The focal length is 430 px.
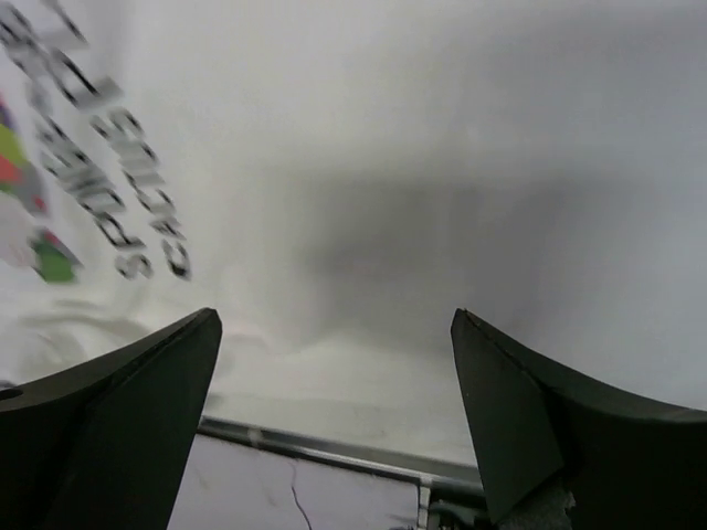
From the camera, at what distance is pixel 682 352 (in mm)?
181

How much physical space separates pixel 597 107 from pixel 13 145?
0.255m

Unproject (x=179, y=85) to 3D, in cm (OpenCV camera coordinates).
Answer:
(-6.8, -7.3, 16.8)

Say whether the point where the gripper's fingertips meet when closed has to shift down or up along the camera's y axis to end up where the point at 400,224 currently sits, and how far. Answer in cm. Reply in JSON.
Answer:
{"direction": "up", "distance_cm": 3.6}

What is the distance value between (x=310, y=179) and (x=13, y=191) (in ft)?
0.566

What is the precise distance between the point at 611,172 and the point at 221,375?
241 mm

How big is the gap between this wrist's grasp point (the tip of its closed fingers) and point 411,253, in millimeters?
55

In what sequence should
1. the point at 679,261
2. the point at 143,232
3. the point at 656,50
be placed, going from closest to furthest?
the point at 656,50 < the point at 679,261 < the point at 143,232

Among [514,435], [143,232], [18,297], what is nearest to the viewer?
[514,435]

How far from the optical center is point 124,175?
0.202 metres

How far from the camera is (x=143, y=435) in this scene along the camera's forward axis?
9.5 centimetres

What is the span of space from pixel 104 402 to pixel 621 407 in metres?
0.090

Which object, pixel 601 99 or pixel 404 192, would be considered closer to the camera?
pixel 601 99

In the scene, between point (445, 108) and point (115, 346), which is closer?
point (445, 108)

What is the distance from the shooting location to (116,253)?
23.7 cm

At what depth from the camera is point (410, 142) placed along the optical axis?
15.9 centimetres

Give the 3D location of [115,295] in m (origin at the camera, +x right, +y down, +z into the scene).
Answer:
(-0.144, 0.014, 0.259)

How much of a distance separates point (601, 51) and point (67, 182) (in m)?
0.235

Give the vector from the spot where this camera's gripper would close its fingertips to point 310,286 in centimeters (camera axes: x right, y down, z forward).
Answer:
(-1.5, -0.9, 6.4)

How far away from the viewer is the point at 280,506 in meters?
0.363

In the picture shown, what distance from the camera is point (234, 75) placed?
0.160 meters

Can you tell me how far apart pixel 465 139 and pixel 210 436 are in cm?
28.0

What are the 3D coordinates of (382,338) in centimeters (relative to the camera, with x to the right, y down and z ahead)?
(1.5, 3.4, 22.2)

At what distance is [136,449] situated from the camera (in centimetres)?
9.3

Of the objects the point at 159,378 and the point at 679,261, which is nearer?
the point at 159,378

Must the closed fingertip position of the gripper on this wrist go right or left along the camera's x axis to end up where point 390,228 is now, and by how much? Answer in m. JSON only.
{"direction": "right", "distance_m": 0.022}

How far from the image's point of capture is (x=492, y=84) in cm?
14.1
